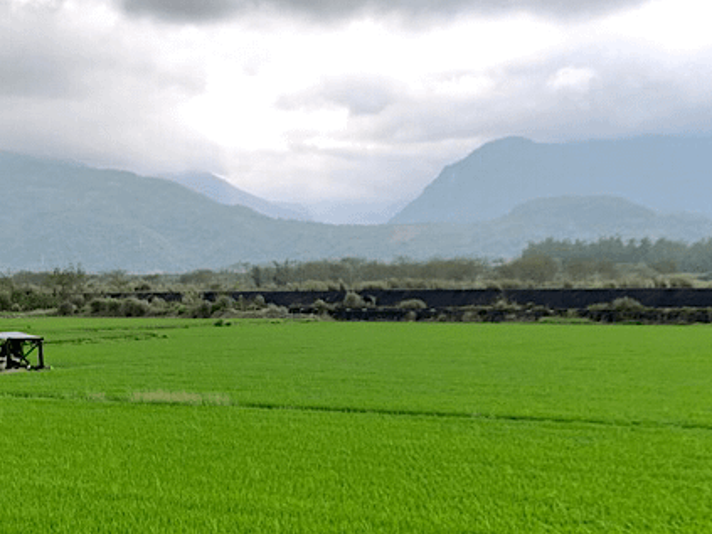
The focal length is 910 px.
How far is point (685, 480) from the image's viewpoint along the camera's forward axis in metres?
12.1

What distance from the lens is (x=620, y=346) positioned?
43119 millimetres

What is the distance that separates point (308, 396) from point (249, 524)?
12.9 metres

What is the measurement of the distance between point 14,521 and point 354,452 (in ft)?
19.7

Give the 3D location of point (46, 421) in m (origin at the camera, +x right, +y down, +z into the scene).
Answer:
(-6.09, 3.05, 17.62)

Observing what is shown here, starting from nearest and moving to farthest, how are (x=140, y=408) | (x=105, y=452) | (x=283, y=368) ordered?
1. (x=105, y=452)
2. (x=140, y=408)
3. (x=283, y=368)

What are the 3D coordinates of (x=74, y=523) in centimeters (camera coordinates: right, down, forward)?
(-290, 264, 928)

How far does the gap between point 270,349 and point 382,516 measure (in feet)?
99.9

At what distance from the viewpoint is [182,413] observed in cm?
1901

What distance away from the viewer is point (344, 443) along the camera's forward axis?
49.5 ft

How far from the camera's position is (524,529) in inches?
363

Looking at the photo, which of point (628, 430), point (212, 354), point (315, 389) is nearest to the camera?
point (628, 430)

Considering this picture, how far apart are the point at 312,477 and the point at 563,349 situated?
29.9m

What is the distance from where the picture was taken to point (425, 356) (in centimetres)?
3587

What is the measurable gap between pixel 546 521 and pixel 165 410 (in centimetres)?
1176

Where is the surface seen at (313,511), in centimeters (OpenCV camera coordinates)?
(-47, 267, 1003)

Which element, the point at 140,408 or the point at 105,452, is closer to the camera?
the point at 105,452

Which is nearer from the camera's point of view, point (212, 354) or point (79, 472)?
point (79, 472)

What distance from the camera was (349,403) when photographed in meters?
20.9

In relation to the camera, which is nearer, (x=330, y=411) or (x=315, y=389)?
(x=330, y=411)

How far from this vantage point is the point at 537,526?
369 inches

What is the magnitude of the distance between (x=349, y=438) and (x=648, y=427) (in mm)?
5799

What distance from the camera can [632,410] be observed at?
780 inches
